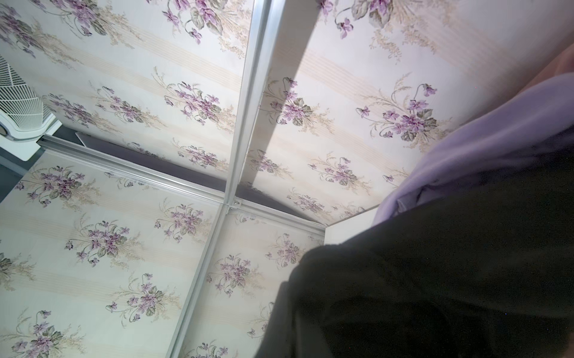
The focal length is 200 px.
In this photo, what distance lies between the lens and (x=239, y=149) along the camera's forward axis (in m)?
0.411

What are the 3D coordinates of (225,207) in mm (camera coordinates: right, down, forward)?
(-228, 100, 704)

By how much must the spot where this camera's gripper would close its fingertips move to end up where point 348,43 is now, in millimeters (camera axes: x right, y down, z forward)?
(81, -225, 184)

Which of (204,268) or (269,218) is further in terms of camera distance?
(269,218)

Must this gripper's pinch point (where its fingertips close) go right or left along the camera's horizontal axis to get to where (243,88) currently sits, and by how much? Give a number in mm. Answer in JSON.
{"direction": "left", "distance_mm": 65}

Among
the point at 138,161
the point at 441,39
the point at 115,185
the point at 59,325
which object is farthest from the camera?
the point at 138,161

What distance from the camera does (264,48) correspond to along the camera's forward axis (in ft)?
0.760

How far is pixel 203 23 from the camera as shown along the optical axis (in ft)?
0.998

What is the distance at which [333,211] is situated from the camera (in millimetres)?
689

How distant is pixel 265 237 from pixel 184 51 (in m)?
0.580

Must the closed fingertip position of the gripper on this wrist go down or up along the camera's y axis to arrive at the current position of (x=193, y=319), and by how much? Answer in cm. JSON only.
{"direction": "down", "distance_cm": 34.0}

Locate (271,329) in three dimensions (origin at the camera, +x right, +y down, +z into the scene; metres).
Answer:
(-0.006, 0.046, 0.064)

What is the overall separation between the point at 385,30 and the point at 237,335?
774 mm

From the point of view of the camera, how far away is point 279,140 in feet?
1.619

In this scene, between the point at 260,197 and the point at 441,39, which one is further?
the point at 260,197

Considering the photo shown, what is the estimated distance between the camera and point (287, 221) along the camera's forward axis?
30.52 inches

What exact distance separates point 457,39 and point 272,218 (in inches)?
26.12

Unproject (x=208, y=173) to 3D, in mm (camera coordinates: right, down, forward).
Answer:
(-303, -12, 744)

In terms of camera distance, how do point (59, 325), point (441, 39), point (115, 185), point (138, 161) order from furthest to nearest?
point (138, 161)
point (115, 185)
point (59, 325)
point (441, 39)

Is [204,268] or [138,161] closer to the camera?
[204,268]

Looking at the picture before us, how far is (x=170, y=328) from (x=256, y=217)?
1.255ft

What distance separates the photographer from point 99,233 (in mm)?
587

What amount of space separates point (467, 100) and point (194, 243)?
29.49 inches

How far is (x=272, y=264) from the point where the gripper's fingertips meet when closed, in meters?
0.675

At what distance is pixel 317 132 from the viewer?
0.437 m

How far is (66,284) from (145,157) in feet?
1.256

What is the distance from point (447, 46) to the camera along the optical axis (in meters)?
0.250
